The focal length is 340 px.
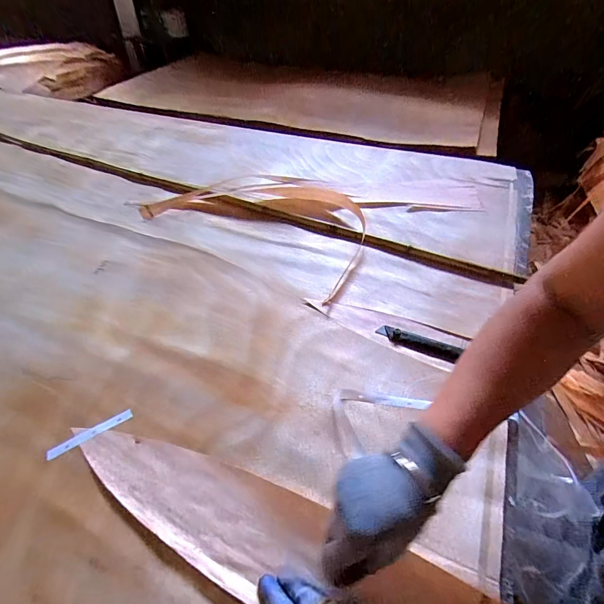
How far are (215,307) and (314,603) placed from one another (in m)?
0.420

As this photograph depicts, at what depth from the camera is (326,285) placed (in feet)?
2.001

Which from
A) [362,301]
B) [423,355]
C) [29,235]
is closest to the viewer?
[423,355]

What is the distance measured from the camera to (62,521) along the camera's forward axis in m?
0.382

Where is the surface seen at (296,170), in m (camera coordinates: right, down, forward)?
(-0.014, -0.351, 0.904)

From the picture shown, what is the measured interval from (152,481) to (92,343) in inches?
10.10

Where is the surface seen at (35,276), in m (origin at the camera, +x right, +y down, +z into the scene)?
(-0.514, -0.049, 0.652)

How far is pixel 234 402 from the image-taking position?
0.463 meters

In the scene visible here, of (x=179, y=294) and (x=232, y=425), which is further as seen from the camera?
(x=179, y=294)

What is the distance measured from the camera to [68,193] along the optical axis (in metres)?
0.876

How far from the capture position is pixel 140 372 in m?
0.498

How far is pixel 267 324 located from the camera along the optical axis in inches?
21.74

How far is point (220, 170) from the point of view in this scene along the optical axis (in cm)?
91.5

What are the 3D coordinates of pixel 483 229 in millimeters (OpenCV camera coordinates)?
(385, -154, 716)

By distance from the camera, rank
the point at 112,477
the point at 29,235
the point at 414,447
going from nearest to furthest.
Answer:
the point at 414,447 < the point at 112,477 < the point at 29,235

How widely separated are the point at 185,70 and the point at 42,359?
93.03 inches

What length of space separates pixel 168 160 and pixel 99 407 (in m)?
0.751

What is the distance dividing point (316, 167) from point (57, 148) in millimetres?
807

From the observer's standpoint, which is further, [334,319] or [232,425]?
[334,319]

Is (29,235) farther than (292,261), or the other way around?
(29,235)

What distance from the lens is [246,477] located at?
0.401 m

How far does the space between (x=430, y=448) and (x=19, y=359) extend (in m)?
0.595

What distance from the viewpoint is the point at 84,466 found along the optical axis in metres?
0.412
